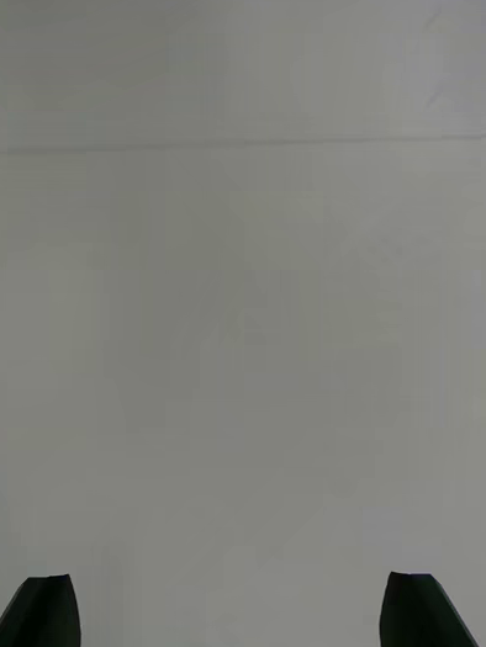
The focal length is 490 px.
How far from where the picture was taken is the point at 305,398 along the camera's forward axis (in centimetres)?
28.9

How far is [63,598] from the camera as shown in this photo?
102 millimetres

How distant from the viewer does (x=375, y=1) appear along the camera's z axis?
30.2 cm

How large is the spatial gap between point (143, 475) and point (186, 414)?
4.5cm

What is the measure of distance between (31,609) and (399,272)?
25.7 centimetres

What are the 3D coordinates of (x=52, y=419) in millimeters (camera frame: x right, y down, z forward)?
(-115, 58, 285)

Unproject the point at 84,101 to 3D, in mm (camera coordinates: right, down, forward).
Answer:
(-96, -134, 295)

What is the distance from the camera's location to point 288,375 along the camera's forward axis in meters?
0.289

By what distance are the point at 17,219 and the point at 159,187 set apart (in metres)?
0.088

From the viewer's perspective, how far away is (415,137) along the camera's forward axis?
11.73 inches

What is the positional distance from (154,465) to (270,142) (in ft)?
0.674

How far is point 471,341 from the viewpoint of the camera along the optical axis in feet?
0.960

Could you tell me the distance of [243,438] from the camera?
0.287 meters

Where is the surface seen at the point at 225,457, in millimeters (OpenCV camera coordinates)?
(-11, 81, 286)

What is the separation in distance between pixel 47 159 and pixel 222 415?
0.616 ft

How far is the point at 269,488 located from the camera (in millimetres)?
286

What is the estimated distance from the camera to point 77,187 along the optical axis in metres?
0.292

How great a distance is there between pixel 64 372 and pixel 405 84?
26.7cm
